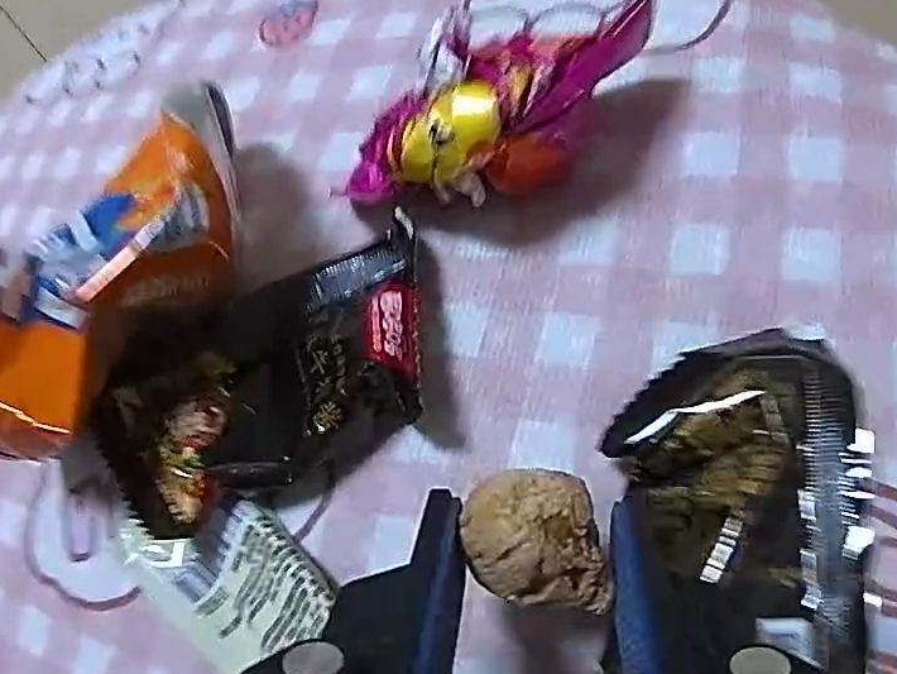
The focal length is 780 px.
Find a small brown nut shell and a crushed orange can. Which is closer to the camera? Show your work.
Small brown nut shell: at (529, 524), depth ≈ 11.7 cm
Crushed orange can: at (24, 329), depth ≈ 14.7 cm
Compare the depths: 11.7 < 14.7
Answer: small brown nut shell
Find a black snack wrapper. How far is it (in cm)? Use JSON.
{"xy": [263, 386], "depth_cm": 16.4}
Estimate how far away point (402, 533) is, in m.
0.15
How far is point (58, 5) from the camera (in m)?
0.89
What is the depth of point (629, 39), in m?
0.16
